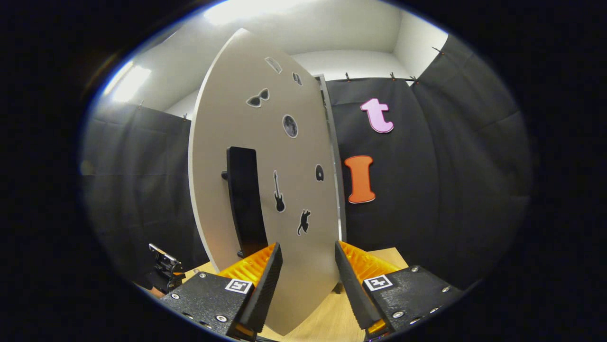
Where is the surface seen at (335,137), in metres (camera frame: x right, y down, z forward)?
(0.086, -0.115, 0.393)

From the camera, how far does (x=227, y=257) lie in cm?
11.2

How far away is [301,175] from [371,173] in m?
0.626

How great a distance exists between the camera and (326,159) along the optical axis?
14.27 inches

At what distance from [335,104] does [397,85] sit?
1.651ft

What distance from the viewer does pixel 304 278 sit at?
22.0 centimetres

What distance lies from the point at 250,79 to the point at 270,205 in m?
0.194

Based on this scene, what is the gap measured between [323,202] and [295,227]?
0.387 ft

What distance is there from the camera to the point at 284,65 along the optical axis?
23.6 cm

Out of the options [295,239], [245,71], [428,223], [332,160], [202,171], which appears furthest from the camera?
[428,223]

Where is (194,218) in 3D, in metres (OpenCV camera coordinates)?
(-0.815, 0.368, 0.863)

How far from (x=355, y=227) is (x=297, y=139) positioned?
0.715 metres

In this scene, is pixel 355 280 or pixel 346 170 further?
pixel 346 170

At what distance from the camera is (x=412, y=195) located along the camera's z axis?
689mm

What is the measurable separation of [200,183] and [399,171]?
0.867 meters

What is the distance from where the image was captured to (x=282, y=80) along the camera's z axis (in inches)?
8.97

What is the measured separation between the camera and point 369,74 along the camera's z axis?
33.20 inches

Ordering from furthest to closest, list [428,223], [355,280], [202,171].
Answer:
[428,223] > [202,171] > [355,280]

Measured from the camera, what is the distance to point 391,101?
73.3 centimetres

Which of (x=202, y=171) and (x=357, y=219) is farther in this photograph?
(x=357, y=219)

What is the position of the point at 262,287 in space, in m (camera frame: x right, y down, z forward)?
(-0.026, 0.081, 0.068)

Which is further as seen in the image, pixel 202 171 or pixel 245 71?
pixel 245 71

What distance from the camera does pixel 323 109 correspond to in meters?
0.397
